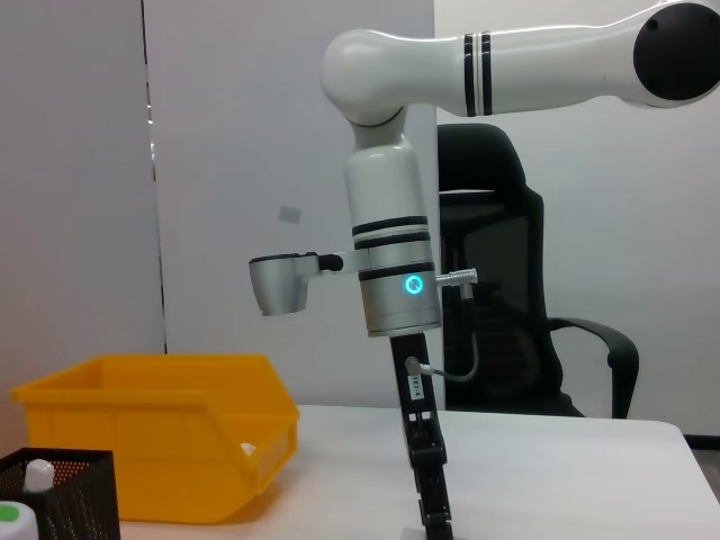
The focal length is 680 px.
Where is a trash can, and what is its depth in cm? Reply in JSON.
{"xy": [156, 439], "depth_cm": 57.6}
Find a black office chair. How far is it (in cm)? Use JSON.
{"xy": [506, 305], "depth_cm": 192.8}
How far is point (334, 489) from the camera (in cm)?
64.9
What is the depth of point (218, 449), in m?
0.56
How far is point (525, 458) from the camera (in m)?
0.71
